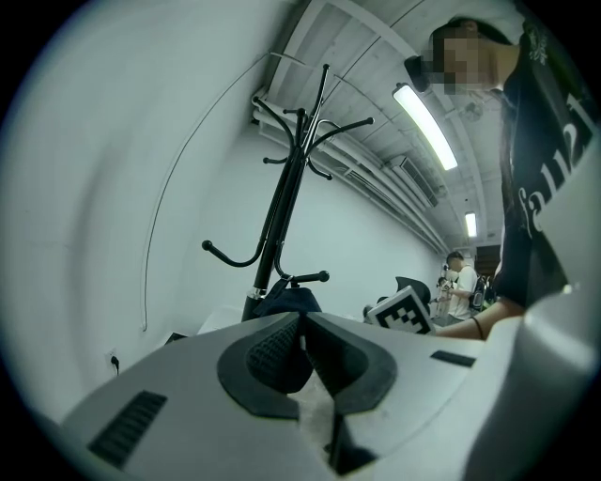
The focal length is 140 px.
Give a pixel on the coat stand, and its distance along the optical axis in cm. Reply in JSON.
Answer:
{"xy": [282, 208], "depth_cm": 31.8}

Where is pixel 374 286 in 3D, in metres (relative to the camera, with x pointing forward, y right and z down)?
(2.064, 1.156, 0.724)

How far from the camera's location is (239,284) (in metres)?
1.32

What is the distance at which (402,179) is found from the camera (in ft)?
5.97

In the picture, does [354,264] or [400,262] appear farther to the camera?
[400,262]

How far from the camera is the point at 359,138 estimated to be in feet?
5.35

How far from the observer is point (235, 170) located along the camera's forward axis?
1.41 meters

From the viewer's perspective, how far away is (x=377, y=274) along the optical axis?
6.950 feet

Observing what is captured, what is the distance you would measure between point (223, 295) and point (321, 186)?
176.4 cm

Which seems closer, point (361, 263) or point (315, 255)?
point (315, 255)

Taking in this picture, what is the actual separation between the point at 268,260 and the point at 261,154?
1715 mm

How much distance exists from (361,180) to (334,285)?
1616mm

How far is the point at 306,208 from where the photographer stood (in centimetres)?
172.0

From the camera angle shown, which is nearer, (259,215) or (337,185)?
(259,215)

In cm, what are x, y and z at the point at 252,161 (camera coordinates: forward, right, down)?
(148.9, -58.4, -94.0)

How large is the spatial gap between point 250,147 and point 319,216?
48.22 inches

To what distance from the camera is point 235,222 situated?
136.3 cm

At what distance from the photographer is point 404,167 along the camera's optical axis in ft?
5.17
